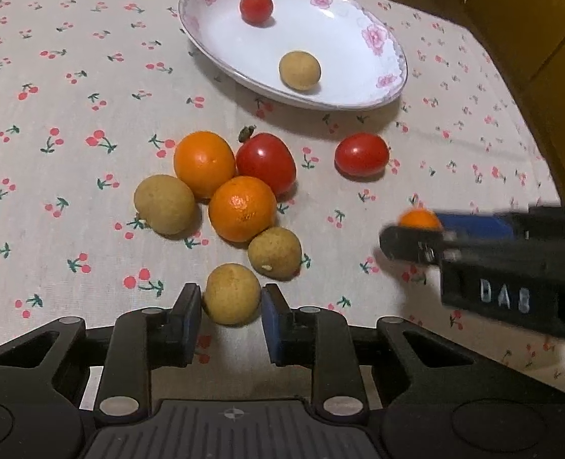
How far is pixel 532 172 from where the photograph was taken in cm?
32.8

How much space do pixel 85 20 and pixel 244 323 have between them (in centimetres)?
26.3

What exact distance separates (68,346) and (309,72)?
0.757 feet

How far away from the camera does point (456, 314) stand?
0.228 meters

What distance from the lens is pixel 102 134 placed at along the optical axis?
0.203 meters

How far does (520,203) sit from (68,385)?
0.360 meters

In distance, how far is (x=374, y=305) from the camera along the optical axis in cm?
21.4

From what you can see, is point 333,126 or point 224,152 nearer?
point 224,152

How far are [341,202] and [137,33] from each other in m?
0.202

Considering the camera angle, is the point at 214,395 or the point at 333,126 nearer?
the point at 214,395

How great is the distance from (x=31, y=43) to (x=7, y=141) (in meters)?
0.098

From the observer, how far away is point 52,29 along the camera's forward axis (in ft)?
0.745

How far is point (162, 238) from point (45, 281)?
0.214 feet

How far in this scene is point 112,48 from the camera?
23.6cm

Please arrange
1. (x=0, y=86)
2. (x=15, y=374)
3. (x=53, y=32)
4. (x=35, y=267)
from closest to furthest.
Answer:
(x=15, y=374) < (x=35, y=267) < (x=0, y=86) < (x=53, y=32)

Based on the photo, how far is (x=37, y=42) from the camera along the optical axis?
0.216 metres

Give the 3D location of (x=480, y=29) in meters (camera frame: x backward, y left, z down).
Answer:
(-0.921, -0.623, -0.583)

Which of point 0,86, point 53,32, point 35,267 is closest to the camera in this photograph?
point 35,267

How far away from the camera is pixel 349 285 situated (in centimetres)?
21.5

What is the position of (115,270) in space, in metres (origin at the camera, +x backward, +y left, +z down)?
(-0.174, 0.082, 0.021)

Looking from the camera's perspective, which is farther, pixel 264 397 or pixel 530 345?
pixel 530 345

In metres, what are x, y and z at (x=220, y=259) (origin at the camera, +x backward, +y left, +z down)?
(-0.196, 0.032, 0.016)

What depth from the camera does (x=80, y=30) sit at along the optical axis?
0.774 ft
